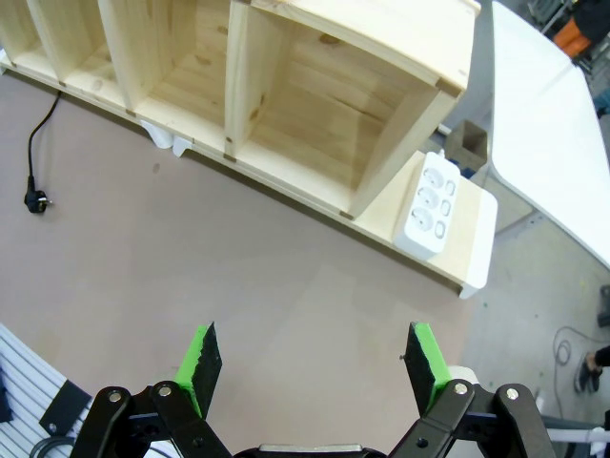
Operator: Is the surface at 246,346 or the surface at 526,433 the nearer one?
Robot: The surface at 526,433, it seems.
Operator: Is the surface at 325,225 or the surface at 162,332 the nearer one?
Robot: The surface at 162,332, it seems.
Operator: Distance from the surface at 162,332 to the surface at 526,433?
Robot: Just about 18.2 inches.
